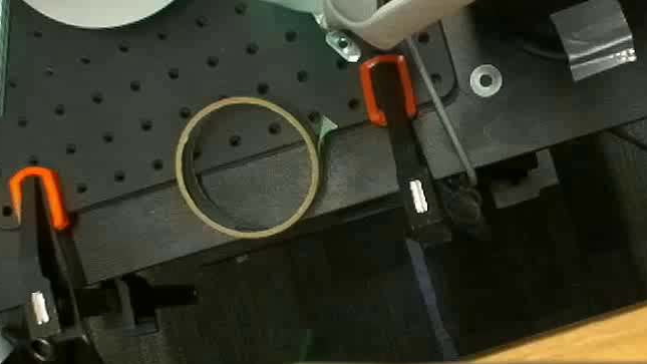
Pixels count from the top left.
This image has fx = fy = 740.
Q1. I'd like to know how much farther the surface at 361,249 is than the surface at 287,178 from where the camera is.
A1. 80.4 cm

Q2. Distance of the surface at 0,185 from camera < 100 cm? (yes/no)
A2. yes

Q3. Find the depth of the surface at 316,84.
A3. 51.0 cm

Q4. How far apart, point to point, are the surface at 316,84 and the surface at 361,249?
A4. 83.2 cm

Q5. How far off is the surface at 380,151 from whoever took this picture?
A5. 50.4 cm

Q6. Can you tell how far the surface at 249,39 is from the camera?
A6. 52.4 cm

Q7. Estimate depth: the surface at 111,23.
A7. 53.2 cm

